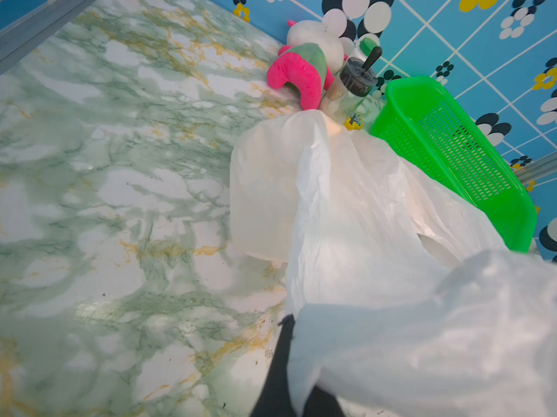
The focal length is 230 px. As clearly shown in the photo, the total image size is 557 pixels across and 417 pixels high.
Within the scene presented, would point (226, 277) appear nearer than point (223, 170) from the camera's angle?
Yes

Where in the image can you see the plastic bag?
[345,202]

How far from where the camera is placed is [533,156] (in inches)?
26.99

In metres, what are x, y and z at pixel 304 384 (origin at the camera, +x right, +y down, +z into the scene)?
(0.007, 0.043, 0.063)

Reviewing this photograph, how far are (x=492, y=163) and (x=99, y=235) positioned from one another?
0.736m

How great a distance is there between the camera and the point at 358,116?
491mm

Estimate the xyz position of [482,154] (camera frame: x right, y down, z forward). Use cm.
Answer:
(48.1, -11.9, 51.8)

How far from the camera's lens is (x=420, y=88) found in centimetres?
51.5

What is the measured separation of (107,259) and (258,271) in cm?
15.6

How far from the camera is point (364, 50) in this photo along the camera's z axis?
1.442ft

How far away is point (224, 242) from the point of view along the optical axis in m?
0.294

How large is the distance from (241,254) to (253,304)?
0.056m

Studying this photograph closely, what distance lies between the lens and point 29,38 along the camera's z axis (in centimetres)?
29.9

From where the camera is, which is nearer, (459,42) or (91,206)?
(91,206)

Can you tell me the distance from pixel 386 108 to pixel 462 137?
0.264 m

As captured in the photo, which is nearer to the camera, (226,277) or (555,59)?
(226,277)

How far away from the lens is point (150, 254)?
0.259m

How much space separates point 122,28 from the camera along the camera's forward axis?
1.171ft
